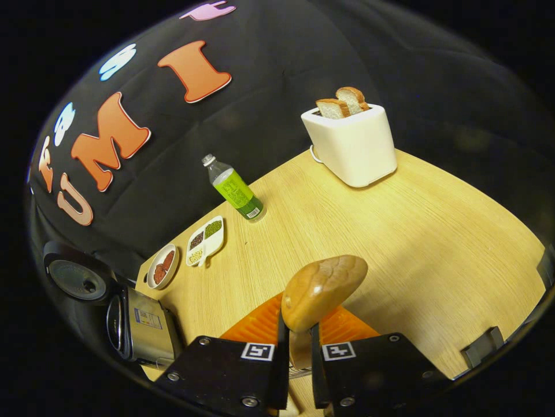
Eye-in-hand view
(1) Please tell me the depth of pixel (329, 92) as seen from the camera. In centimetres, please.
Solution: 51.3
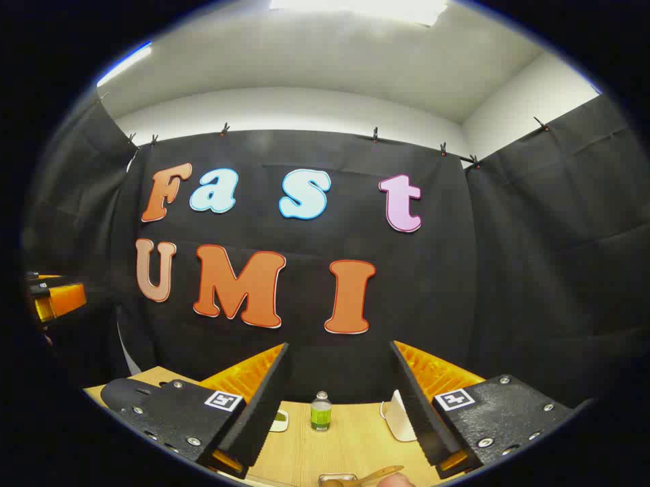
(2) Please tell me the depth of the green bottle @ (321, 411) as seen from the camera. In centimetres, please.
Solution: 41.7
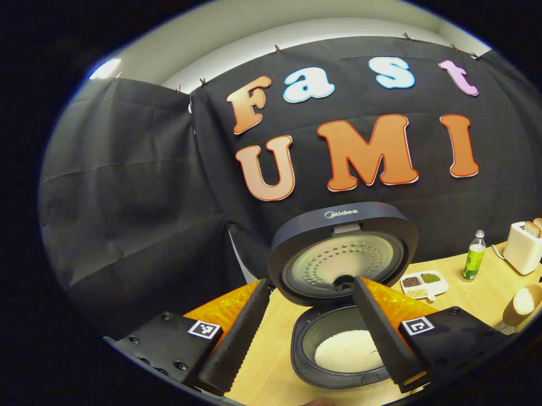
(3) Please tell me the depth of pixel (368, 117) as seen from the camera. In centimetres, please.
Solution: 51.9
